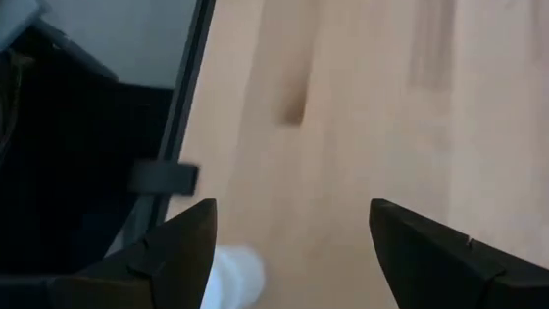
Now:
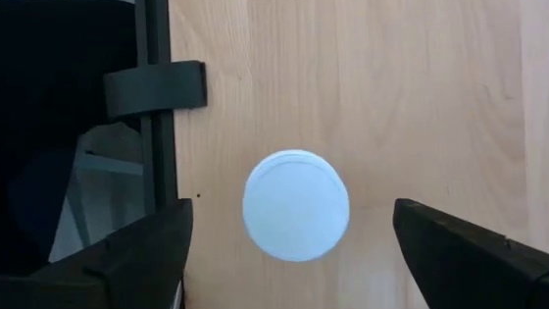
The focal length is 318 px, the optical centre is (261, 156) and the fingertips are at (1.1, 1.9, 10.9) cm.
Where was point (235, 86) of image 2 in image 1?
[217, 183]
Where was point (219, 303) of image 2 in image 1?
out of view
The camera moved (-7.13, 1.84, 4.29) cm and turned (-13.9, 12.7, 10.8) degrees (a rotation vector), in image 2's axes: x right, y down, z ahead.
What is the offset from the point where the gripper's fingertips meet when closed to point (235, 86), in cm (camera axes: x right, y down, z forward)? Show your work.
In image 1: (217, 183)
Lens distortion: small
Without the rotation = (217, 183) rotated by (13.9, -12.7, -10.8) degrees = (140, 120)
Disparity in x = 140 − 235 = -95 px
Pixels from centre = 140 − 261 = -121 px
Depth = (focal length × move right − pixels from centre × move ahead) ÷ disparity = (318 × (-7.13) − (-121) × 4.29) ÷ (-95) = (-2267.34 − (-519.09)) ÷ (-95) = -1748.25 ÷ (-95) = 18.4 cm
Right of the camera = (x − centre x) × depth ÷ focal length = (235 − 261) × 18.4 ÷ 318 = -1.5 cm
Down from the camera = (y − centre y) × depth ÷ focal length = (86 − 156) × 18.4 ÷ 318 = -4.1 cm
From the fingertips = (right, down, depth) − fingertips = (-1.5, -4.1, 18.4) − (1.1, 1.9, 10.9) = (-2.6, -6.0, 7.5) cm
If I closed now, would that point be between the fingertips? no
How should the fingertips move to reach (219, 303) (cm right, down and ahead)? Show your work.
In image 1: out of view, so can't triangulate
Estimated depth ≈ 19.7 cm
Right of the camera = (x − centre x) × depth ÷ focal length = (219 − 261) × 19.7 ÷ 318 = -2.6 cm
Down from the camera = (y − centre y) × depth ÷ focal length = (303 − 156) × 19.7 ÷ 318 = 9.1 cm
From the fingertips = (right, down, depth) − fingertips = (-2.6, 9.1, 19.7) − (1.1, 1.9, 10.9) = (-3.7, 7.2, 8.8) cm
If I closed now, would that point be between the fingertips? no
